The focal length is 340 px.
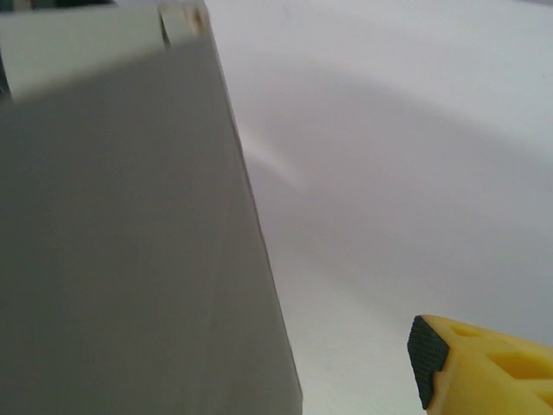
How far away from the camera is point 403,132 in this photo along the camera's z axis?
33.4 centimetres

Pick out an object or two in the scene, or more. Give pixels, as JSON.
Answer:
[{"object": "grey panel", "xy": [130, 242]}]

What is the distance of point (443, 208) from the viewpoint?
0.283 metres

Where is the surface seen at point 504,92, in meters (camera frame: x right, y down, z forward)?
(0.222, -0.112, 0.328)

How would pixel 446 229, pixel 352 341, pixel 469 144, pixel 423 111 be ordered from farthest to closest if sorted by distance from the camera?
pixel 423 111
pixel 469 144
pixel 446 229
pixel 352 341

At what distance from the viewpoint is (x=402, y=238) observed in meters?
0.279

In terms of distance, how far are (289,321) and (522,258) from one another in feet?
0.592

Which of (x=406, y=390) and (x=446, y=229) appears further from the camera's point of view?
(x=446, y=229)

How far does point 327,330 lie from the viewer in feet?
0.842

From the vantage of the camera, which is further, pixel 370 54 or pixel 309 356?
pixel 370 54

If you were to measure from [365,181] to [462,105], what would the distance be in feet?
0.426

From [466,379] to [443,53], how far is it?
0.402 metres

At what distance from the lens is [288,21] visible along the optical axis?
0.491m

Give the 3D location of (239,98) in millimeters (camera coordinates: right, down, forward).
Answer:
(-49, -137, 427)

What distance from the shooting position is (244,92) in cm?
43.0

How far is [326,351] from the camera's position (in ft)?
0.818

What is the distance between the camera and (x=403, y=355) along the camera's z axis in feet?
0.771

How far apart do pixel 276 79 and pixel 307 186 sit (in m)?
0.173
